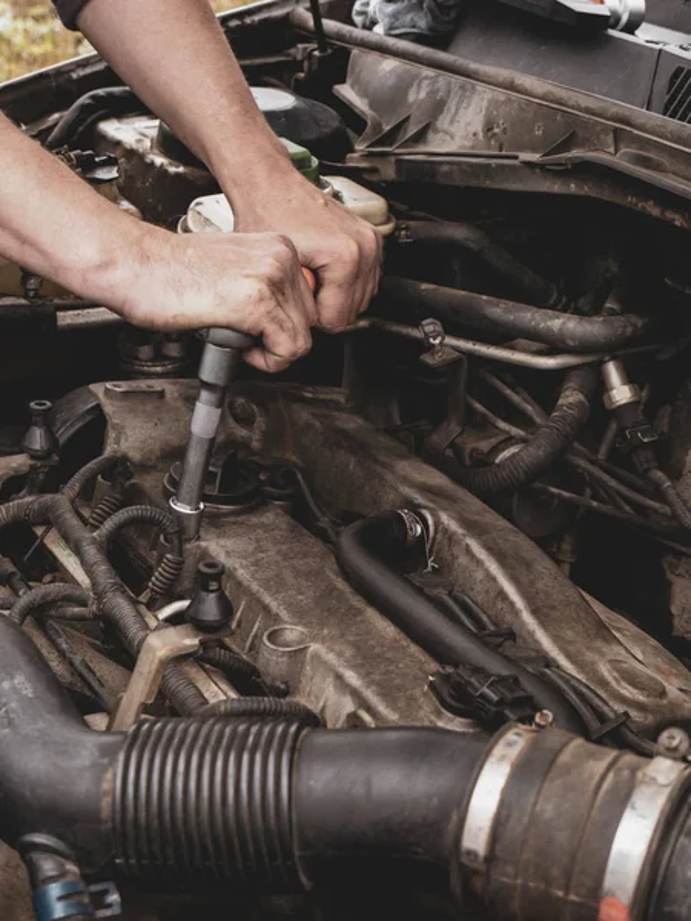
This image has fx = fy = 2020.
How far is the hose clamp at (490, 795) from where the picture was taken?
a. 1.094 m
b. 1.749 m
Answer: a
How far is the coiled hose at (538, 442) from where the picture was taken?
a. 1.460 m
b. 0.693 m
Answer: a
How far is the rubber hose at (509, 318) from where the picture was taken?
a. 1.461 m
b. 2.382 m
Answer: a
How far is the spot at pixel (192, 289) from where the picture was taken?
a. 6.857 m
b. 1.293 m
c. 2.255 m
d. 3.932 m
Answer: b
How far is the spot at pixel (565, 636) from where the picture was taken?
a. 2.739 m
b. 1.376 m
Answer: b
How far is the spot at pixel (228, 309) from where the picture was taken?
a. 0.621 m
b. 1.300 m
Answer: b
